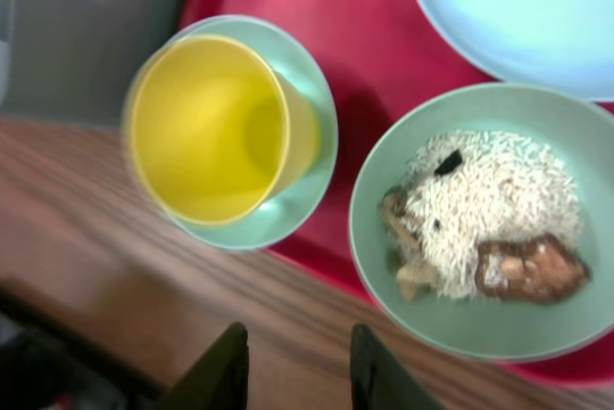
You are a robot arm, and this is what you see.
Input: From the camera's view, which way should the gripper move to get away from the rice: left or right?
Output: left
Input: Which direction, right or left, do you sweep the rice to get it closer to the gripper, as the camera sees it?
Output: left
